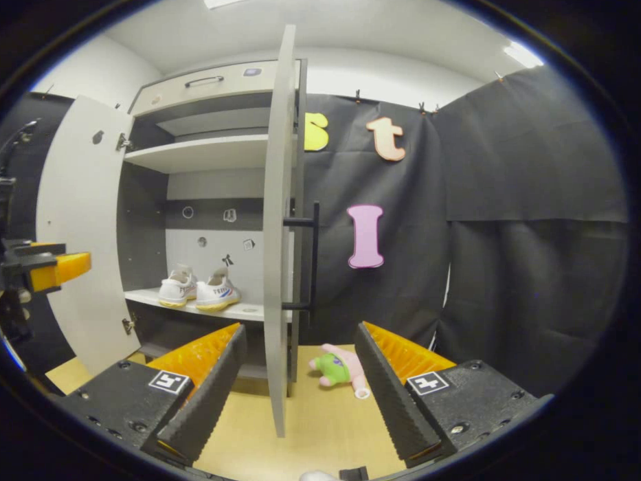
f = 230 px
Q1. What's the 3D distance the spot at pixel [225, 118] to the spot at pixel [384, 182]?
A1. They're about 72.9 cm apart.

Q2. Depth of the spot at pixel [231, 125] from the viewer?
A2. Approximately 61.3 cm.

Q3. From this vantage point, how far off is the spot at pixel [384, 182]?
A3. It's 95.1 cm away.

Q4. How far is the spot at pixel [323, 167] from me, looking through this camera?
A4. Its depth is about 93.3 cm.

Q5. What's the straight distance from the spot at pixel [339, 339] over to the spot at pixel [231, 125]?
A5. I'd say 114.4 cm.

